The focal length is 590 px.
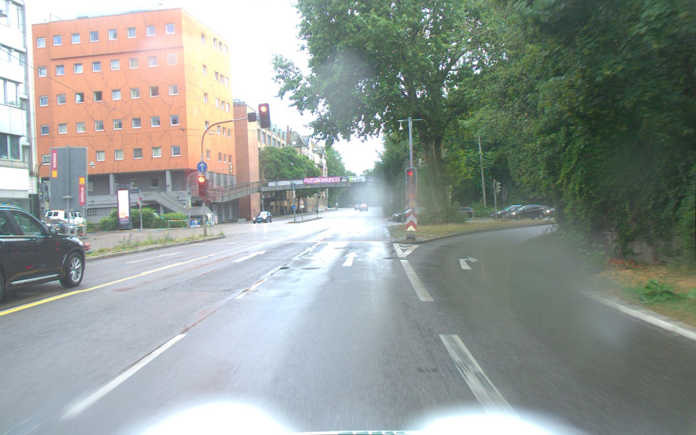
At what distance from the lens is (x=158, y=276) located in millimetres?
13906

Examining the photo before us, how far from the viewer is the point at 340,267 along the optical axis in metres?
15.7

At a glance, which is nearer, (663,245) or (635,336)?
(635,336)

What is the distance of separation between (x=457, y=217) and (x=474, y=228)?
23.9 feet

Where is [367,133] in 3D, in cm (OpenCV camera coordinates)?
(103, -564, 4317)

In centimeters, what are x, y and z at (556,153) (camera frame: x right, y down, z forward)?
(603, -170, 1740)

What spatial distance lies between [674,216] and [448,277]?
6.19m

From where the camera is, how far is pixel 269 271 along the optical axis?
587 inches

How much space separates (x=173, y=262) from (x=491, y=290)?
10.4 metres

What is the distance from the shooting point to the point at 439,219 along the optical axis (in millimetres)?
44618

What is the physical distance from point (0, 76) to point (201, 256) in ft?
91.1

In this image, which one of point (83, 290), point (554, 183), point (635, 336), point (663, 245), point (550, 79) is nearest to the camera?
point (635, 336)

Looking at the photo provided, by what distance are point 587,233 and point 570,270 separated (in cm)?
350

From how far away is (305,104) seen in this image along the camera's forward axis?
1534 inches

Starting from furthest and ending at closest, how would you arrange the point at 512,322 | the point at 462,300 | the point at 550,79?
the point at 550,79 → the point at 462,300 → the point at 512,322

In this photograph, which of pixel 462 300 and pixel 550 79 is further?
pixel 550 79

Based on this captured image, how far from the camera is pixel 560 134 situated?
56.9ft

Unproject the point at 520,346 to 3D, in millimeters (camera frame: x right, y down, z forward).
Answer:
(1881, 1425, 6617)

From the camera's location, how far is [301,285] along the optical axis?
1198cm

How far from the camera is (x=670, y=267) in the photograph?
1234cm

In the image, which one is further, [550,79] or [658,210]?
[658,210]

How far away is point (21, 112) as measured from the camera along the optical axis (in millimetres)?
40053

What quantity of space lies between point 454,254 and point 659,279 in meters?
11.1
